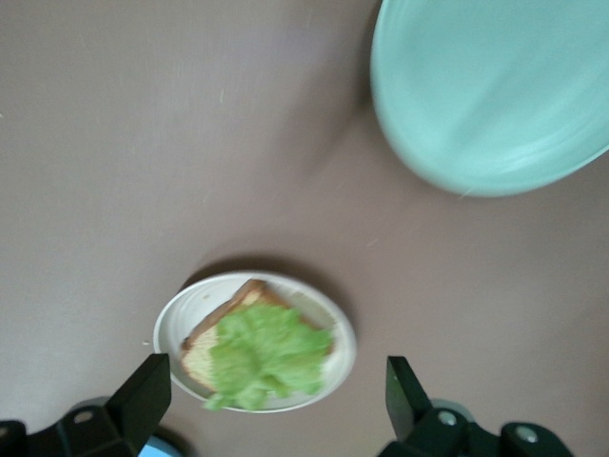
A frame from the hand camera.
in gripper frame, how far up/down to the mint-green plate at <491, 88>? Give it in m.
The up/down offset of the mint-green plate at <491, 88> from the tool axis, in the gripper's own frame, is 0.148 metres up.
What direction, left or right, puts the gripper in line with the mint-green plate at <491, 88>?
Pretty sure it's right.
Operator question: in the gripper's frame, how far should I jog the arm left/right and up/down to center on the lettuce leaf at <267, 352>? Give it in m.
The in-plane displacement from the gripper axis to the lettuce leaf at <267, 352> amounts to 0.025 metres left and 0.081 metres down.
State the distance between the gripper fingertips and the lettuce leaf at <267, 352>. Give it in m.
The fingertips are 0.204 metres from the lettuce leaf at <267, 352>.
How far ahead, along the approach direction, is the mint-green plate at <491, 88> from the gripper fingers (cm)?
The mint-green plate at <491, 88>: 11.0 centimetres.
